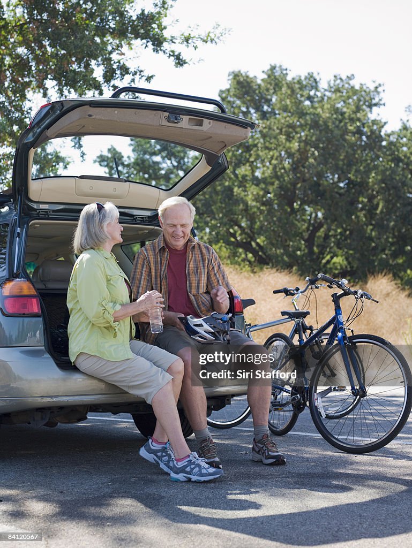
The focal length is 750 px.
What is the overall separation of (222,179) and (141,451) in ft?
88.2

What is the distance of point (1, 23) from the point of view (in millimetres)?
13578

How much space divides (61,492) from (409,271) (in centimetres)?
2809

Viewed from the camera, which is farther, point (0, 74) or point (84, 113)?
point (0, 74)

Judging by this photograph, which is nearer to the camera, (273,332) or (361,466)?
(361,466)

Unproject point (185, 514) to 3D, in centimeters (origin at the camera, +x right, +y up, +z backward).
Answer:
(-10, -122, -380)

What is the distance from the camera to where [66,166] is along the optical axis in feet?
29.1

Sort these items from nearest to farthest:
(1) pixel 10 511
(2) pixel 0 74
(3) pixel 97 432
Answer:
(1) pixel 10 511 → (3) pixel 97 432 → (2) pixel 0 74

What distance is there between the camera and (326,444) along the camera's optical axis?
581 cm

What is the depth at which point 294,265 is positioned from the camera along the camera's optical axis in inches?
1208

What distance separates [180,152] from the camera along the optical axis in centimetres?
773

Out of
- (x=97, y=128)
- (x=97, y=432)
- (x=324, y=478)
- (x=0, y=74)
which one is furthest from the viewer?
(x=0, y=74)

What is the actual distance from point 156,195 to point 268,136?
2506 cm

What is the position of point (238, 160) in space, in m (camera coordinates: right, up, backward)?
(1.40, 4.88, -32.06)

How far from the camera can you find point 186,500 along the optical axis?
13.4 feet

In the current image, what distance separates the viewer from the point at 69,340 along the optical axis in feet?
16.5

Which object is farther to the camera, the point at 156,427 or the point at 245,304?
the point at 245,304

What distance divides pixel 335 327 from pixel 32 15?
10198 mm

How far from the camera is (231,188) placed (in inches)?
1220

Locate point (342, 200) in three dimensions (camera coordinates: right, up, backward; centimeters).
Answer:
(541, 291, -2975)

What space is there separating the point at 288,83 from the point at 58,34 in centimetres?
2052

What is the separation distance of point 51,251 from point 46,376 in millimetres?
2275

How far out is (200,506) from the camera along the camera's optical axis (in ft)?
12.9
